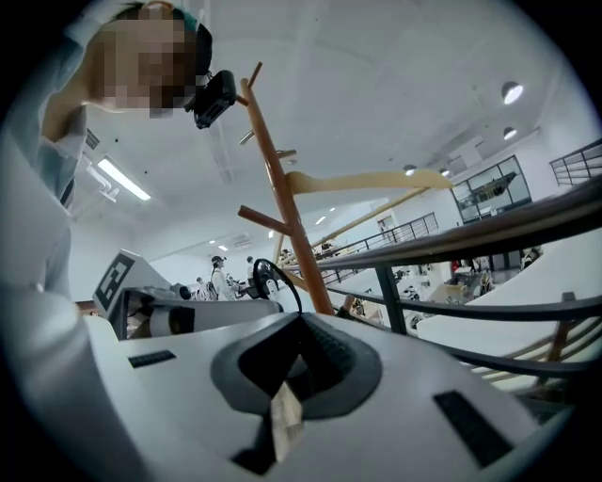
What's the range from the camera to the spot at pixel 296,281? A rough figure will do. Roughly 27 centimetres from the viewpoint.
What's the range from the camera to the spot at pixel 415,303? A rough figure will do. Roughly 40 centimetres from the viewpoint.
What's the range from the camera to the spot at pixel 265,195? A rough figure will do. Roughly 319 centimetres from the viewpoint.
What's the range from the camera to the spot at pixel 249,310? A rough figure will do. Roughly 9 centimetres from the viewpoint.
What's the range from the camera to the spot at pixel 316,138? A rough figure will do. Roughly 260 centimetres from the viewpoint.
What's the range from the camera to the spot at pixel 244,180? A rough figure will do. Roughly 306 centimetres from the viewpoint.
